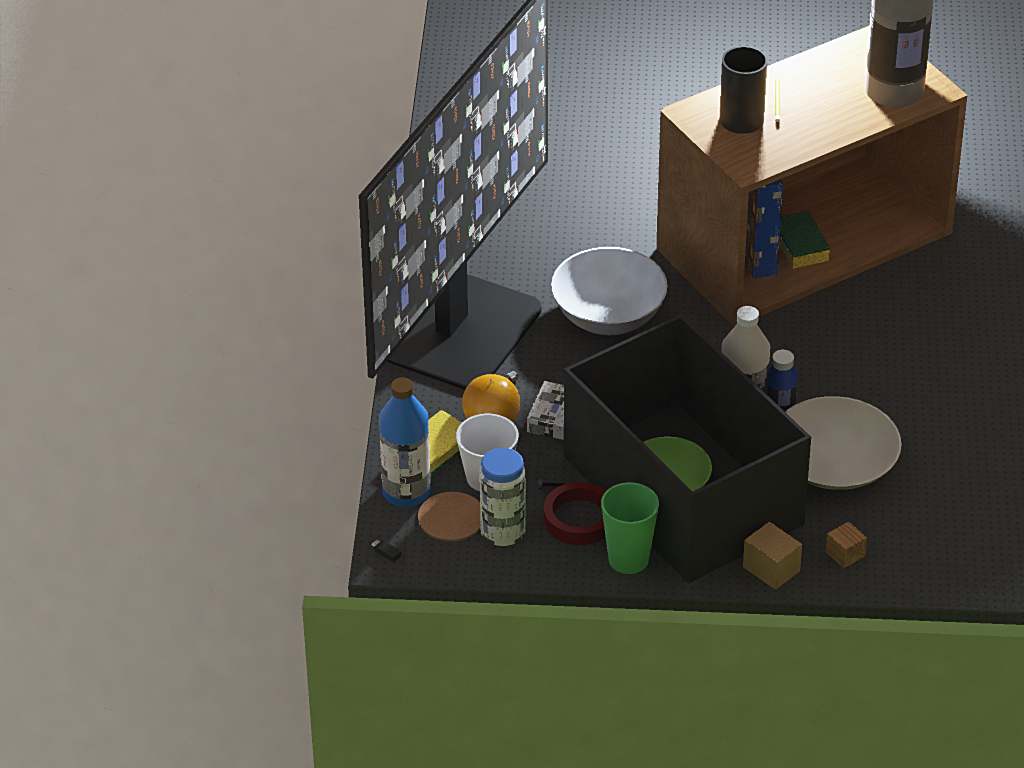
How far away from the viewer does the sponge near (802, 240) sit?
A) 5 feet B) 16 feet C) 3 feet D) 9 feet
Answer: B) 16 feet
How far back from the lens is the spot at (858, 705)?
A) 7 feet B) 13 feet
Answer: B) 13 feet
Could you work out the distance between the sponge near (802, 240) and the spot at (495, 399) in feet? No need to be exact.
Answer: 2 feet
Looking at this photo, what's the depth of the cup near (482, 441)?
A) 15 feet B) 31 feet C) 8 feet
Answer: A) 15 feet
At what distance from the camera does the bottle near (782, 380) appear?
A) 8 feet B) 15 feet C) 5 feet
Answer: B) 15 feet
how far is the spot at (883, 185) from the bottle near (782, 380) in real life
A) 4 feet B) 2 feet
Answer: B) 2 feet
